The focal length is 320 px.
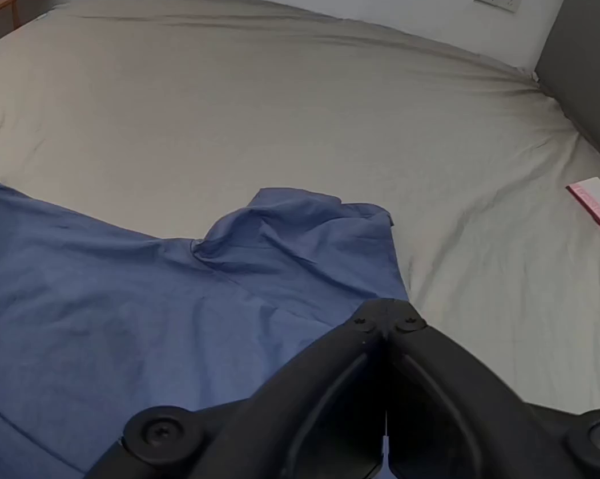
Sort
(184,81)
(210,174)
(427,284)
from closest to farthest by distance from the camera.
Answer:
(427,284)
(210,174)
(184,81)

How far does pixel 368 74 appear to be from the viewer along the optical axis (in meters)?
0.666

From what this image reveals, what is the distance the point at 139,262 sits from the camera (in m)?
0.335

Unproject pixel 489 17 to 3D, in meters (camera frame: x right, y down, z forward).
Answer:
(0.648, -0.786, 0.813)

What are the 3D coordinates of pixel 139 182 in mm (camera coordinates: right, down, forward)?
(-217, -64, 403)

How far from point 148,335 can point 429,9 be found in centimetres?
120.0

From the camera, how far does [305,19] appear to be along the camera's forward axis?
88.5 cm

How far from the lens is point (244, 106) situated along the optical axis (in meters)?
0.530

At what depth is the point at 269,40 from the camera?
73.8cm

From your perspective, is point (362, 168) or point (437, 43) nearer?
point (362, 168)

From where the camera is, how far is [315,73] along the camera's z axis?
63.9 centimetres

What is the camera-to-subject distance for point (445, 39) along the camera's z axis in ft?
3.045

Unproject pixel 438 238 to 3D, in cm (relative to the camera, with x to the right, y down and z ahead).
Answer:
(17.2, 0.3, 38.3)

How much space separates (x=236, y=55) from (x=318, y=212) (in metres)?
0.521

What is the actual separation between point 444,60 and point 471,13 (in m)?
0.290

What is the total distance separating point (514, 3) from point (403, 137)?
2.894ft

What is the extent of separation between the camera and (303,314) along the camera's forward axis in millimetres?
309

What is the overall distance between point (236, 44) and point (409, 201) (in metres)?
0.597

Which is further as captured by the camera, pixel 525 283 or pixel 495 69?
pixel 495 69

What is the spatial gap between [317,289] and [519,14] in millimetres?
1215

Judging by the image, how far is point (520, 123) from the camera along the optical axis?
61.3cm

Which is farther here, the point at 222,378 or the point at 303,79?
the point at 303,79

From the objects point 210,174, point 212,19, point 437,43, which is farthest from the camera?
point 437,43
